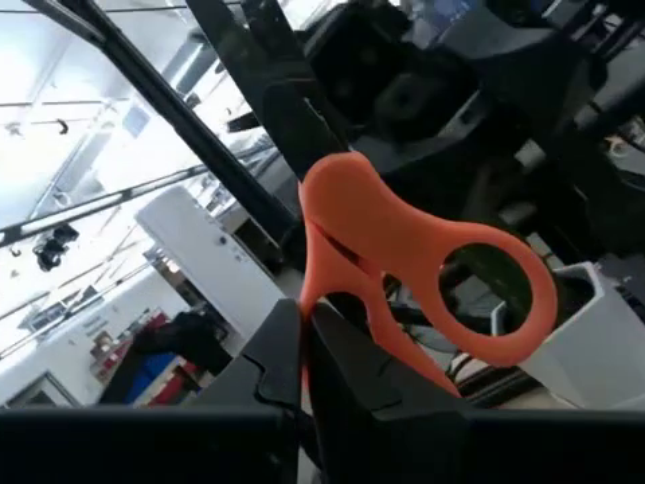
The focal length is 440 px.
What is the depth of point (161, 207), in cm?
448.6
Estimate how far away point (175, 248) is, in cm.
445.7
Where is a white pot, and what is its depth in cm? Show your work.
Position in the image: (601, 363)
Endpoints: (552, 392), (636, 315)
Size in pixels = √((636 - 552)² + (392 - 315)²) = 114 px
Physical size ≈ 12.3 cm
Distance = focal length · physical size / size in pixels = 440 · 12.3 / 114 = 47.5 cm
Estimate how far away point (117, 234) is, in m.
5.144
